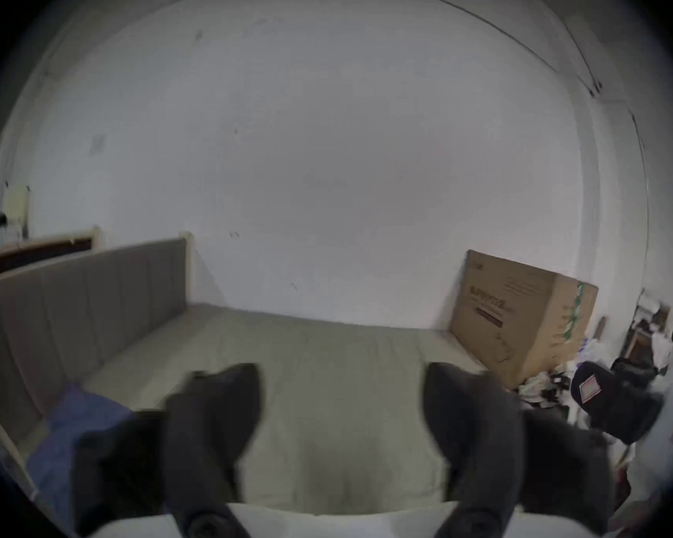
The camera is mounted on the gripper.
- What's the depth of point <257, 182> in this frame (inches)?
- 38.6 inches
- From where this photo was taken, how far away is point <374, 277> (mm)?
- 1102 millimeters
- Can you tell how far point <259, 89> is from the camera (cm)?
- 87.3 centimeters
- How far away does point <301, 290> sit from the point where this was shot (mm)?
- 1093 millimeters
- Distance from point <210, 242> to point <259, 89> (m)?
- 0.862 meters
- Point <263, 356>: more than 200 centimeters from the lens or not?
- no
